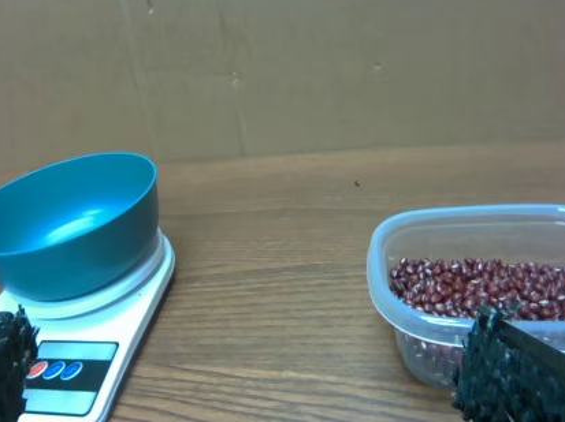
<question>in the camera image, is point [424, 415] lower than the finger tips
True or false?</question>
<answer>True.</answer>
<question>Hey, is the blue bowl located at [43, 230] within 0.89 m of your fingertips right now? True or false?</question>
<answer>True.</answer>
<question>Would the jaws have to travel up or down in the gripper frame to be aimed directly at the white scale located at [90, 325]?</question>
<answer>Down.</answer>
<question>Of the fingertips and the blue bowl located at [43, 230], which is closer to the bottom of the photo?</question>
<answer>The fingertips.</answer>
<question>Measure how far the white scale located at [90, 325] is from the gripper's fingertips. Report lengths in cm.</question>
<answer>29.1 cm.</answer>
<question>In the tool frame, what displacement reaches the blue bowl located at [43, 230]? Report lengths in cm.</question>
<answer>Left by 20.9 cm, down by 15.9 cm and forward by 29.8 cm.</answer>
